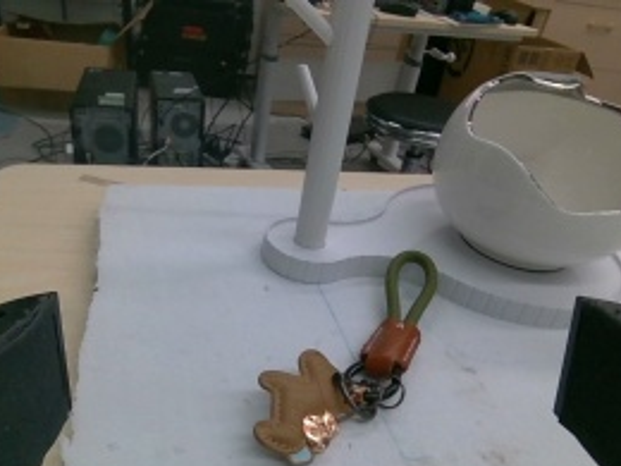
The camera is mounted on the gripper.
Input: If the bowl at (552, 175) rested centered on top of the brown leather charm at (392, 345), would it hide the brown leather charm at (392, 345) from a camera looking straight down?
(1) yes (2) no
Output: 1
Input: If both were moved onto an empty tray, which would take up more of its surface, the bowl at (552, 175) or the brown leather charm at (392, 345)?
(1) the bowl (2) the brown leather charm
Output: 1
